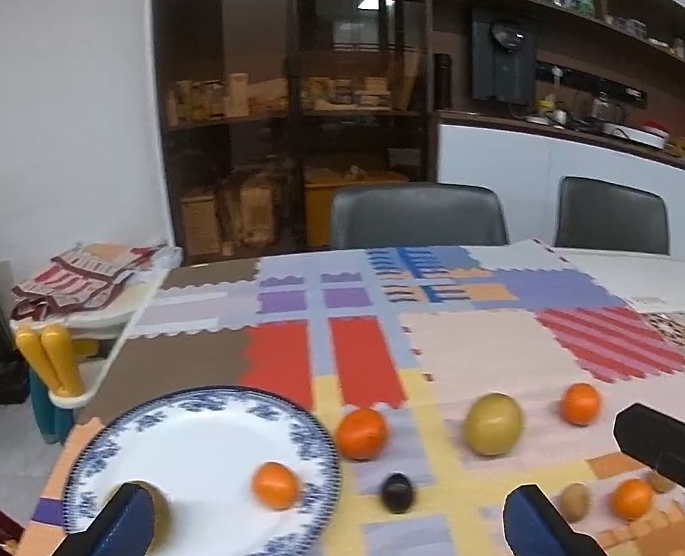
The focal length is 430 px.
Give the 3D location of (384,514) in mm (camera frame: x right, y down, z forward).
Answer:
(30, 159, 260)

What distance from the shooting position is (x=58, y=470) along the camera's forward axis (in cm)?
28.0

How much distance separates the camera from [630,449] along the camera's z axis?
0.107 metres

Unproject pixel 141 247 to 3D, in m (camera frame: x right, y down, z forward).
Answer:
(-0.800, -0.149, 1.609)

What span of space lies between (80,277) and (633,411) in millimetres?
1549

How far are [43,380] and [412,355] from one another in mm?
1209

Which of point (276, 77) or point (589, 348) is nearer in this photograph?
point (589, 348)

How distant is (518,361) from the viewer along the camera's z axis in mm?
438

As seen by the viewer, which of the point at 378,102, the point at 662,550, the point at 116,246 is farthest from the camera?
the point at 116,246

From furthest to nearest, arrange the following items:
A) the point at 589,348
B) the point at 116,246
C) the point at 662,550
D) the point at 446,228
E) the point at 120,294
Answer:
the point at 116,246 → the point at 120,294 → the point at 446,228 → the point at 589,348 → the point at 662,550

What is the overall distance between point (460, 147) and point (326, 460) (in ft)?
3.714

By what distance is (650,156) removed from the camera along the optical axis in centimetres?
128.3

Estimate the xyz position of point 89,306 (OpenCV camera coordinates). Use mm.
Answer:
(-764, 55, 1151)

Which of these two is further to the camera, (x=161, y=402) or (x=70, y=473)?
(x=161, y=402)

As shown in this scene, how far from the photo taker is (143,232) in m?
1.597

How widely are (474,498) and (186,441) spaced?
0.772 ft

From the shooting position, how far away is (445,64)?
4.474 feet

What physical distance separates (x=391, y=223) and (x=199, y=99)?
0.873 metres

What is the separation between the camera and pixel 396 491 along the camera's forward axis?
0.846 feet

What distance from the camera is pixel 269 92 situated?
1.281 m

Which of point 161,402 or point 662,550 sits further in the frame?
point 161,402

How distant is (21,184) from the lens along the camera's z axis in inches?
55.62

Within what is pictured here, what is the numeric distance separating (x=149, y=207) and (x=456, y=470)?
1.584 meters
